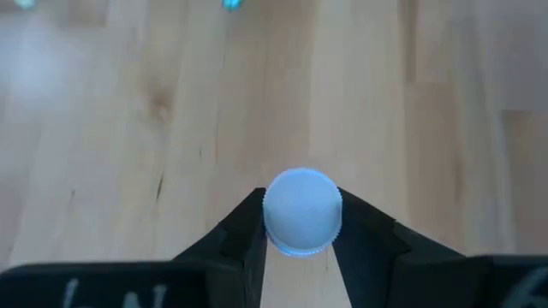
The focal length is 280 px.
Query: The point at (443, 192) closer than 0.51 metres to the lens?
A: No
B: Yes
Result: B
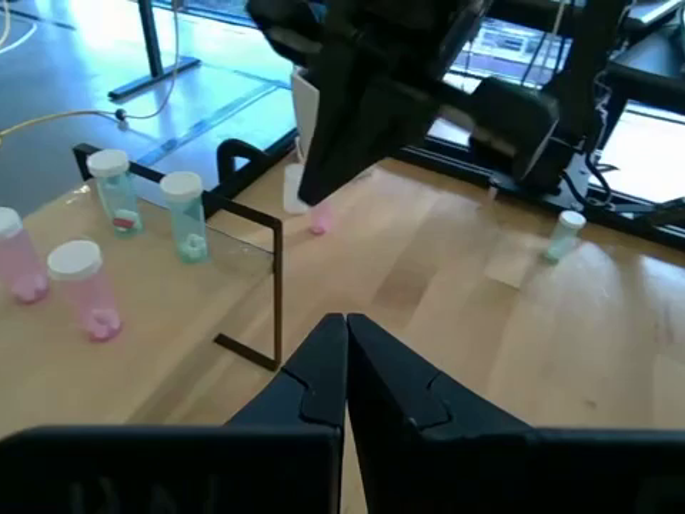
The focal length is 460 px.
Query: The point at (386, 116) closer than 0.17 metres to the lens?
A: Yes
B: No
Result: B
